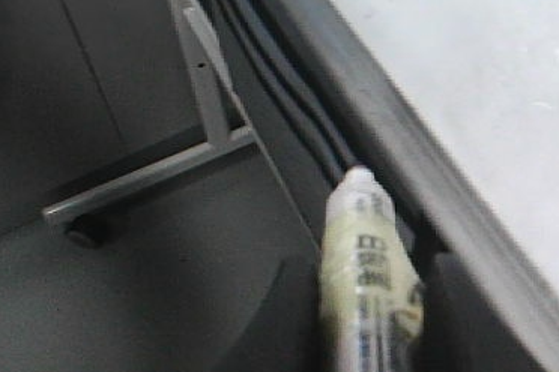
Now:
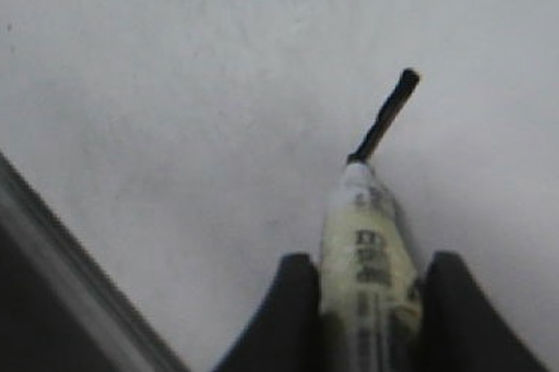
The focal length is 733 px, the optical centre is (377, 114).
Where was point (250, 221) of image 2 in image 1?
out of view
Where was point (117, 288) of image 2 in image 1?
[485, 198]
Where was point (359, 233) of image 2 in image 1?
moved
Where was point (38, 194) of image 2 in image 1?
[416, 107]
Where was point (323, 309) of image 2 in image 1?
on the gripper
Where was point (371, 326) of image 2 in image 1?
moved
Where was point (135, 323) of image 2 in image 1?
[500, 231]
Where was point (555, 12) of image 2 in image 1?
out of view
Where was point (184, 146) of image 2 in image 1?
out of view
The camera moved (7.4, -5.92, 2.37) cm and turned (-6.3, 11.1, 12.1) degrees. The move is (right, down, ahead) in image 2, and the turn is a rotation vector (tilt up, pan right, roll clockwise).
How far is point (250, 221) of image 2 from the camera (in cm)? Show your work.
Same point in image 1: out of view, so can't triangulate
Depth: about 21.1 cm
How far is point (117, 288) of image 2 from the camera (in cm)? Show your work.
Same point in image 1: (485, 198)
Lens distortion: small
Without the rotation = (485, 198) rotated by (6.3, -11.1, -12.1) degrees = (349, 108)
Disparity in x = 349 - 117 = 232 px
Pixels from centre = 349 - 377 = -28 px
Depth = (focal length * move right - pixels from centre * move ahead) / disparity = (733 * 7.4 - (-28) * 2.37) / 232 = (5424.2 - (-66.36)) / 232 = 5490.56 / 232 = 23.7 cm
